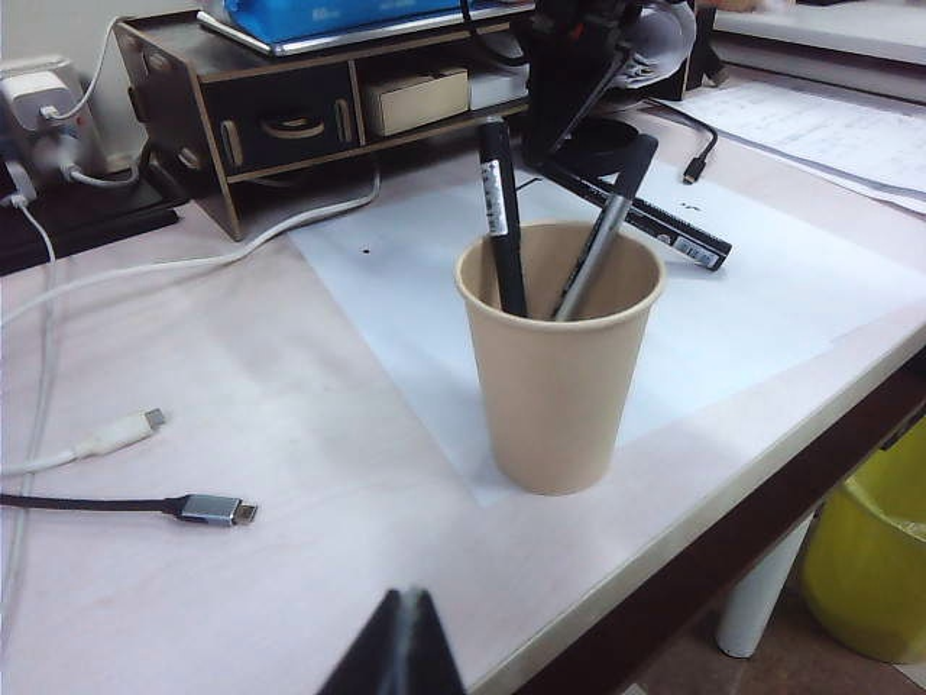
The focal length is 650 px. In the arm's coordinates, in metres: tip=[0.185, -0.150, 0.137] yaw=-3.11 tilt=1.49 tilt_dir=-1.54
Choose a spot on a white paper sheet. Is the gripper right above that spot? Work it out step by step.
White paper sheet: pixel (782, 310)
Where the gripper would land: below the image
Gap right in the image ≈ 0.173 m
Gap up in the image ≈ 0.264 m
Image right, in the arm's axes = (cos(yaw), sin(yaw)) = (cos(-3.11), sin(-3.11)) = (-1.000, -0.032)
Image up, in the arm's axes = (-sin(yaw), cos(yaw)) = (0.032, -1.000)
Move = gap right · image right + gap up · image up = 0.173 · (-1.000, -0.032) + 0.264 · (0.032, -1.000) = (-0.165, -0.270) m
Goal = tip + move = (0.185, -0.150) + (-0.165, -0.270) = (0.020, -0.420) m
Length of the move = √((-0.165)² + (-0.270)²) = 0.316 m
Lined up (within 0.02 m)? 0.316 ≥ 0.02, so no
